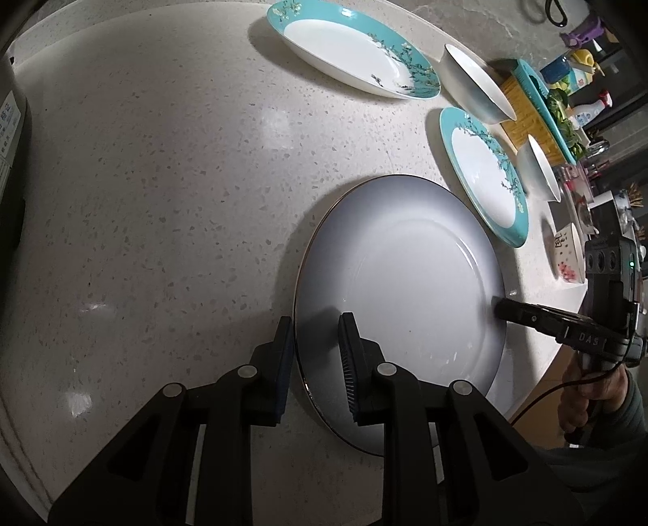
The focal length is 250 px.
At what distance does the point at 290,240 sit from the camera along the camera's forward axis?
145 millimetres

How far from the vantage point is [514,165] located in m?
0.319

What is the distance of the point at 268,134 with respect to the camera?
0.156 metres

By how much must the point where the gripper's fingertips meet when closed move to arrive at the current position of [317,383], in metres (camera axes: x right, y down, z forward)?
(0.001, 0.028, -0.010)

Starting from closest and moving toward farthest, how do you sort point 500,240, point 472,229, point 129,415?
point 129,415 < point 472,229 < point 500,240

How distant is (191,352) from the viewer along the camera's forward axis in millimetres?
113

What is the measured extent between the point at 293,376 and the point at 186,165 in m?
0.140

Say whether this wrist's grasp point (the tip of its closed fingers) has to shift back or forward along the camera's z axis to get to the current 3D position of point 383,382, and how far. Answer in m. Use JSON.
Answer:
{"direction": "back", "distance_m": 0.060}

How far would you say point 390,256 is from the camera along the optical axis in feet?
0.515

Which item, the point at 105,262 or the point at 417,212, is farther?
the point at 417,212

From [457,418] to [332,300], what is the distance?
3.60 inches

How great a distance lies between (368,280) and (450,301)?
3.00 inches

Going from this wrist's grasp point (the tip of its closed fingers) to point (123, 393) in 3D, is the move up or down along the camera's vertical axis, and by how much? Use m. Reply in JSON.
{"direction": "down", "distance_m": 0.036}

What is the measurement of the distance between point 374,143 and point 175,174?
152mm

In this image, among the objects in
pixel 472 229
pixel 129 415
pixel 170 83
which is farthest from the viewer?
pixel 472 229

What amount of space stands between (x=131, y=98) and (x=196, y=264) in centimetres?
15.5

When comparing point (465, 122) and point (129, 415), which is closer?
point (129, 415)

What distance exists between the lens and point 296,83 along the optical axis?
178 millimetres

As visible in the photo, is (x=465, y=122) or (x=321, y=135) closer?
(x=321, y=135)

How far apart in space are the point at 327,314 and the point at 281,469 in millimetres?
100

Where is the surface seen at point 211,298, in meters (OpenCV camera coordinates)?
(-0.055, 0.019, 0.123)

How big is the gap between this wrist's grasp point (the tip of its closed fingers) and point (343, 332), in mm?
27

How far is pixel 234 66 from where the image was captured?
16.2 cm

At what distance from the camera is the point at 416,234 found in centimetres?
16.8

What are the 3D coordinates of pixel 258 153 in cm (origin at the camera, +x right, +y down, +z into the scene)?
(-3.7, -7.2, 15.1)

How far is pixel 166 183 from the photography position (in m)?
0.126

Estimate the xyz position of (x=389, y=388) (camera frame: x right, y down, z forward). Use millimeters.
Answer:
(23, 39, 69)
